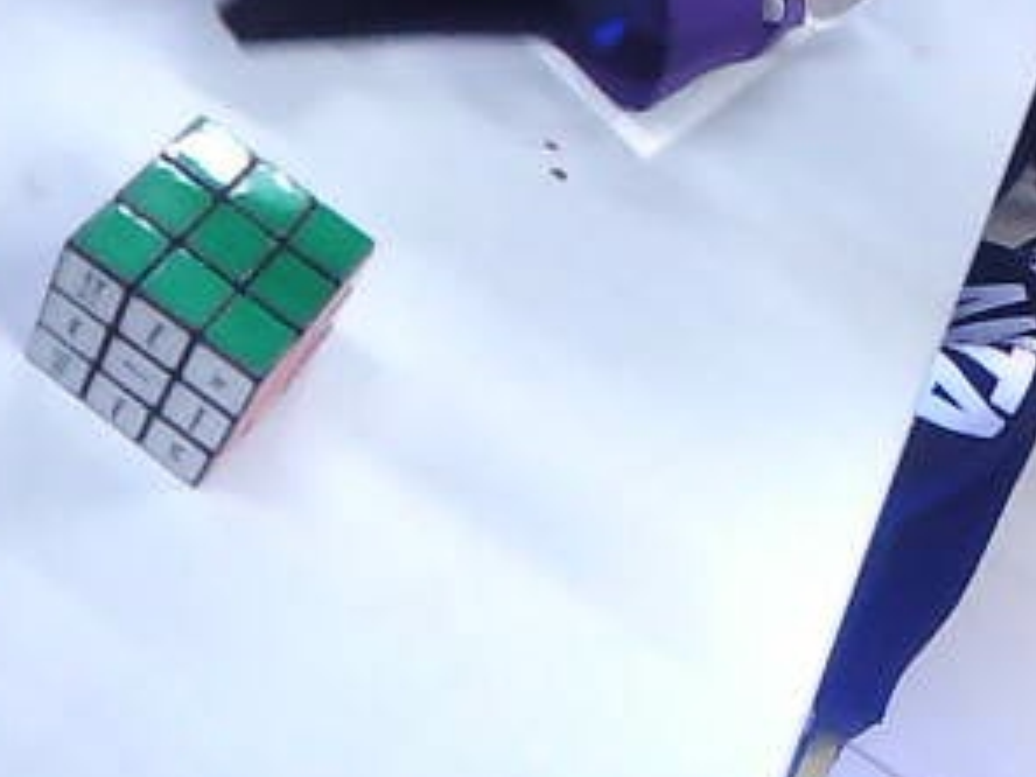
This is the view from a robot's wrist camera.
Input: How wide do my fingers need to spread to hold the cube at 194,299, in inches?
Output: 2.4 inches.
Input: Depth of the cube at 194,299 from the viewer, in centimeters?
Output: 37.8 centimeters.
